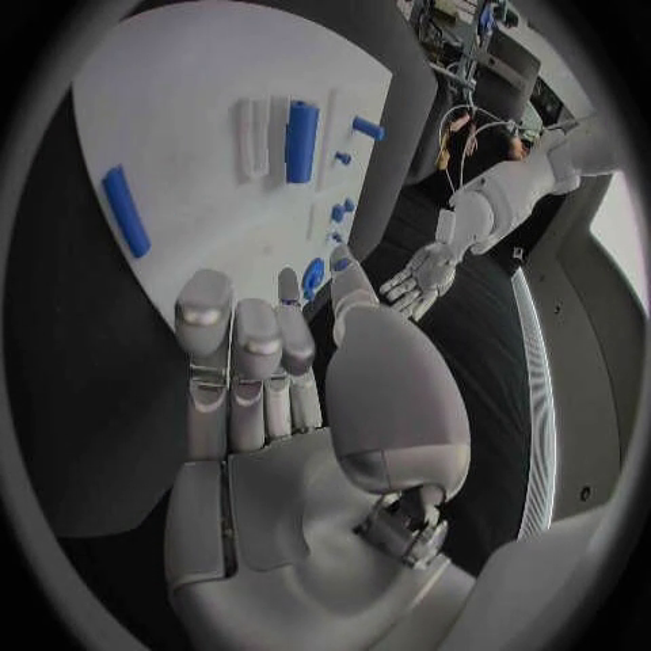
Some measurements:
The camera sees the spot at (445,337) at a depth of 41.2 in.
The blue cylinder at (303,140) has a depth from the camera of 5.1 in.
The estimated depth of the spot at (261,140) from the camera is 5.0 in.
